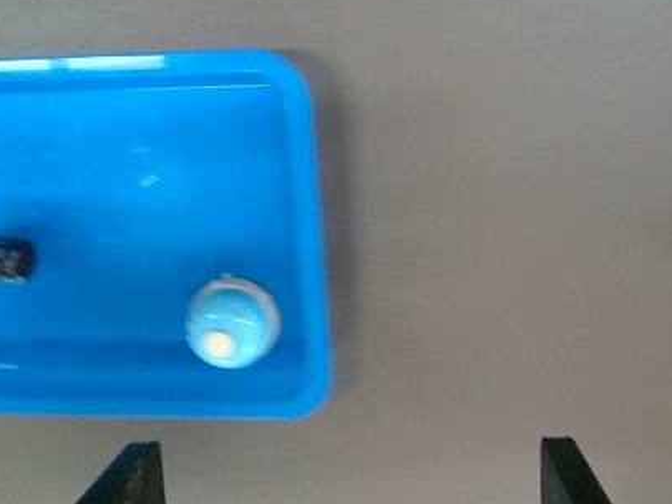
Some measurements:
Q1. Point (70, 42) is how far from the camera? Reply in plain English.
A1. Somewhere near 17.5 in.

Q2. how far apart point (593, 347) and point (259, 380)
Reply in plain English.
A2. Approximately 9.8 in.

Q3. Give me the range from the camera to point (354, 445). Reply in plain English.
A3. Somewhere near 20.4 in.

